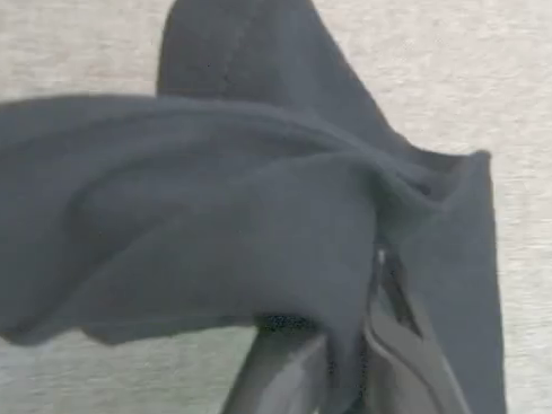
Pixel (498, 16) sits 0.221 metres from the camera.
Pixel (75, 389) sits 0.139 metres from the camera.
Pixel (439, 51) sits 0.204 metres from the camera.
Pixel (358, 3) sits 0.201 metres from the camera.
Pixel (498, 84) sits 0.207 metres from the camera.
